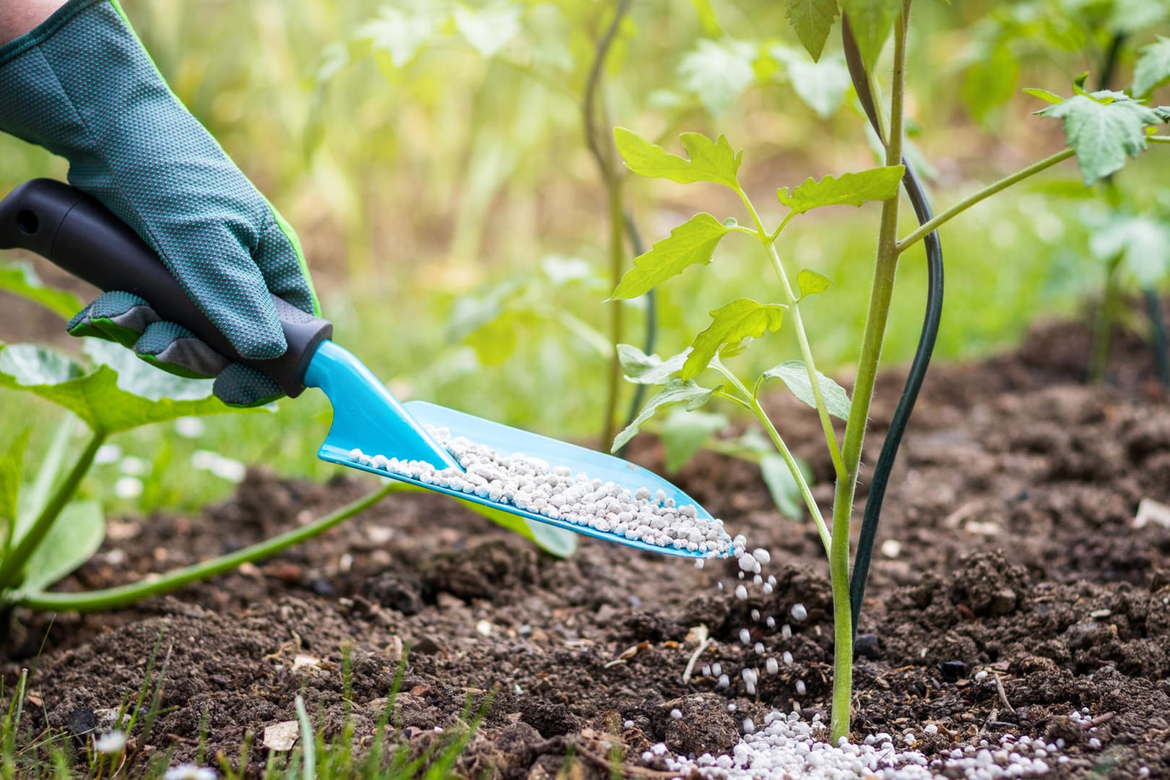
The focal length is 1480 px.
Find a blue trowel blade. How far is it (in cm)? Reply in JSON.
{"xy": [413, 443], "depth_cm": 60.0}
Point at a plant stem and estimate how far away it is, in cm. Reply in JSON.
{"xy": [199, 570], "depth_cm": 67.0}
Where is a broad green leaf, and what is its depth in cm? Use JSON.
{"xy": [843, 190], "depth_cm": 50.6}
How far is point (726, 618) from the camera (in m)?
0.642
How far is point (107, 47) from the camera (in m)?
0.580
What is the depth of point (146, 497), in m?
0.854
